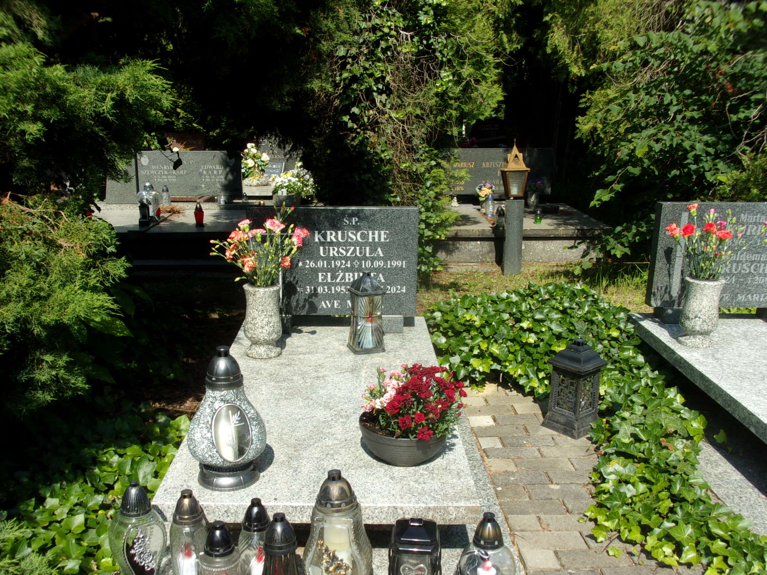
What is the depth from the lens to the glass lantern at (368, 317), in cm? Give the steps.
Opposite edges: (367, 272), (366, 353)
Physical size across the view ≈ 31.0 cm
Apparent size = √((367 − 366)² + (353 − 272)²) = 81 px
Focal length ≈ 740 px
Depth = focal length × physical size ÷ apparent size = 740 × 31.0 ÷ 81 = 283.2 cm
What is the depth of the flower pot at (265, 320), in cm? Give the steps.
Opposite edges: (262, 286), (262, 358)
Physical size across the view ≈ 27.1 cm
Apparent size = 358 − 286 = 72 px
Depth = focal length × physical size ÷ apparent size = 740 × 27.1 ÷ 72 = 278.5 cm
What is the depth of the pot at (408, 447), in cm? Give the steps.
Opposite edges: (359, 422), (443, 447)
Physical size across the view ≈ 27.7 cm
Apparent size = √((443 − 359)² + (447 − 422)²) = 88 px
Depth = focal length × physical size ÷ apparent size = 740 × 27.7 ÷ 88 = 232.9 cm
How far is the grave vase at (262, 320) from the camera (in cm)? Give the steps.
Opposite edges: (262, 286), (262, 358)
Physical size across the view ≈ 27.1 cm
Apparent size = 358 − 286 = 72 px
Depth = focal length × physical size ÷ apparent size = 740 × 27.1 ÷ 72 = 278.5 cm
